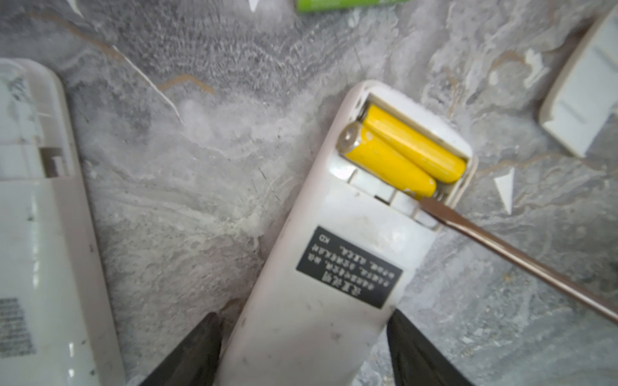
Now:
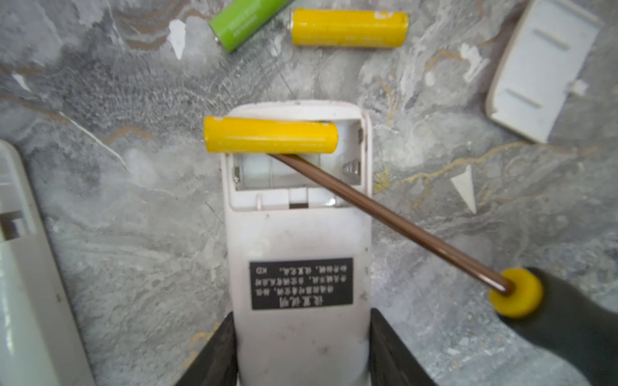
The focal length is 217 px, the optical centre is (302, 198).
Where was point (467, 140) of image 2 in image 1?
[516, 144]
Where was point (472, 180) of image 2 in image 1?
[513, 182]
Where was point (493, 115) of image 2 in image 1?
[546, 123]
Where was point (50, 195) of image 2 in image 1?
[91, 136]
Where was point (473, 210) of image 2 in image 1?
[509, 211]
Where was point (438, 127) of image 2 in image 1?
[492, 127]
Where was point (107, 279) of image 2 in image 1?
[144, 235]
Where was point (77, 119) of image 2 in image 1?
[132, 58]
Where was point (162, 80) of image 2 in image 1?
[231, 31]
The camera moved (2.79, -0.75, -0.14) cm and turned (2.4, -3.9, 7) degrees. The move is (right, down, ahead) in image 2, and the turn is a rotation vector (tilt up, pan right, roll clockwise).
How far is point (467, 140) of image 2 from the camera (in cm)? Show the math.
Same point in image 1: (516, 144)
Lens distortion: small
Corrected for the turn = (516, 144) rotated by (-2.4, 3.9, -7) degrees = (536, 122)
Shift in x = 536 − 467 = 69 px
Pixels from centre = 536 − 302 = 234 px
Depth = (focal length × move right − pixels from centre × move ahead) ÷ shift = (217 × 2.79 − 234 × (-0.14)) ÷ 69 = (605.43 − (-32.76)) ÷ 69 = 638.19 ÷ 69 = 9.2 cm
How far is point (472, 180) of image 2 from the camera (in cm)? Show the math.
Same point in image 1: (513, 182)
Lens distortion: small
Corrected for the turn = (513, 182) rotated by (-2.4, 3.9, -7) degrees = (539, 162)
Shift in x = 539 − 472 = 67 px
Pixels from centre = 539 − 302 = 237 px
Depth = (focal length × move right − pixels from centre × move ahead) ÷ shift = (217 × 2.79 − 237 × (-0.14)) ÷ 67 = (605.43 − (-33.18)) ÷ 67 = 638.61 ÷ 67 = 9.5 cm
